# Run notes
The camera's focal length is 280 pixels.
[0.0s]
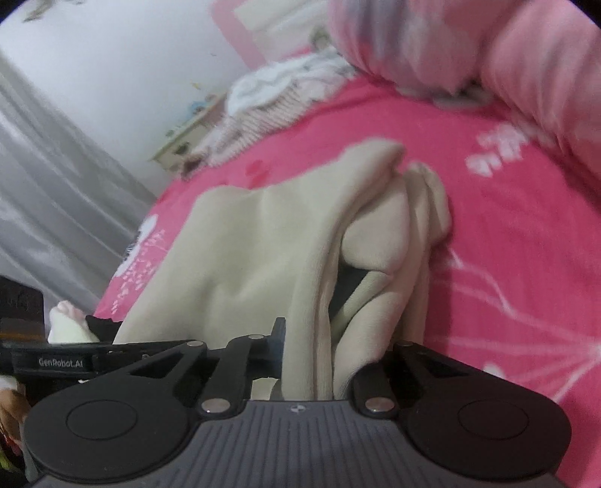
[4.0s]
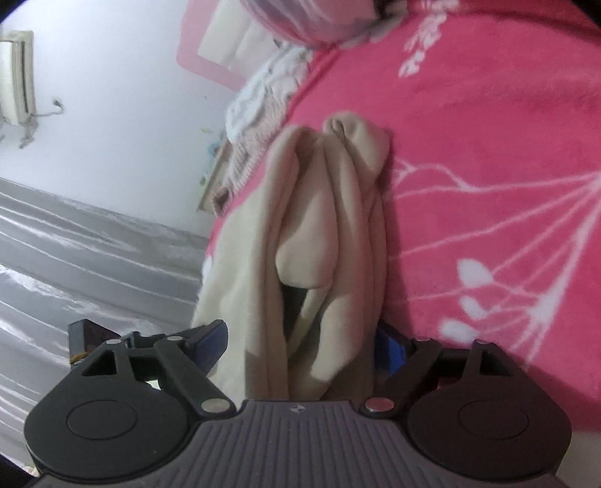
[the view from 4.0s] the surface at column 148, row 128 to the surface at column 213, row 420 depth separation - 133.6 centimeters
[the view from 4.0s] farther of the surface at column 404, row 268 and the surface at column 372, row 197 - the surface at column 372, row 197
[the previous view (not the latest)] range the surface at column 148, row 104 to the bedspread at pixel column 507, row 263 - 176.3 centimeters
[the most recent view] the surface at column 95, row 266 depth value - 129.3 centimeters
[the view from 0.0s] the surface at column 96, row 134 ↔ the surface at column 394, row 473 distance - 181.9 centimeters
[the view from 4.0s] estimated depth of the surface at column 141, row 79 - 115.9 centimeters
